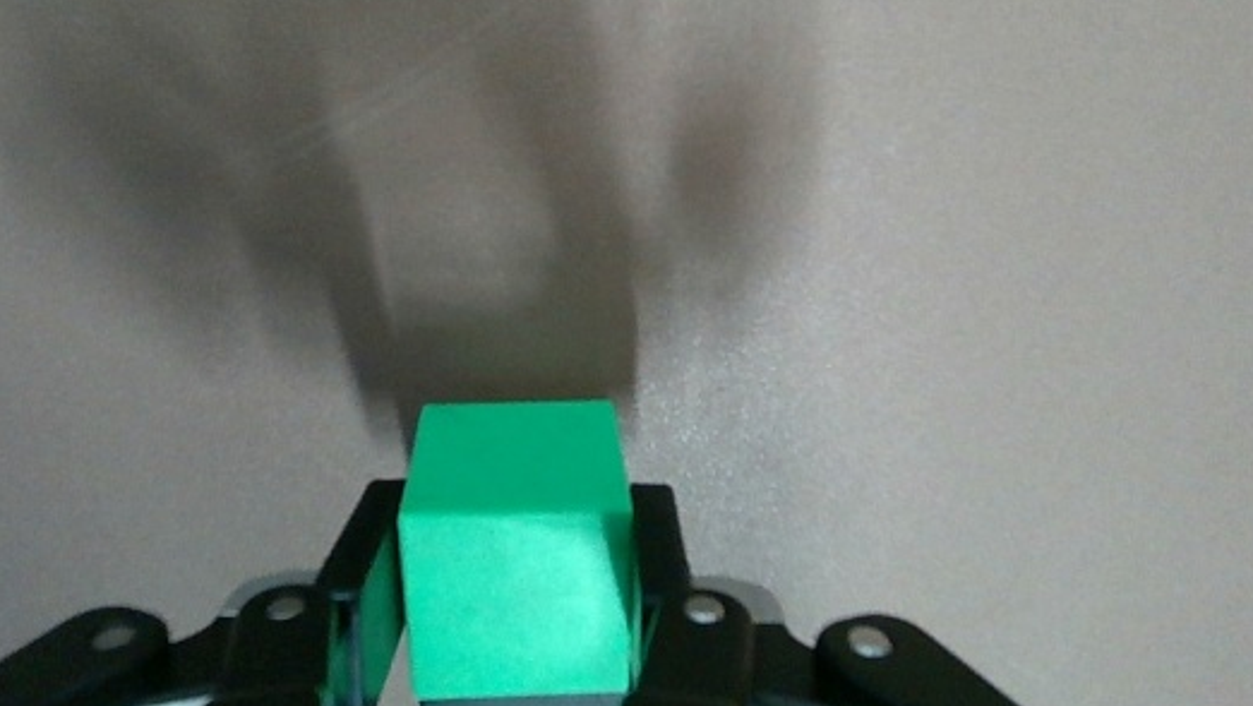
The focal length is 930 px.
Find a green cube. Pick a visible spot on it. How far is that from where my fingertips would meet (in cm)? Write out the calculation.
Where the fingertips would meet: at (519, 575), depth ≈ 16.4 cm
Green cube: at (514, 507), depth ≈ 13.9 cm
Forward = object depth - fingertip depth = 13.9 - 16.4 = -2.5 cm
Right of the fingertips ≈ 0.1 cm
Down from the fingertips ≈ -2.0 cm
Total distance = sqrt(forward^2 + right^2 + down^2) = sqrt((-2.5)^2 + 0.1^2 + (-2.0)^2) = 3.2 cm
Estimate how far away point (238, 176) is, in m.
0.16
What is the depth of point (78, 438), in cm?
17.7
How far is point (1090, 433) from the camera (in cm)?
16.8
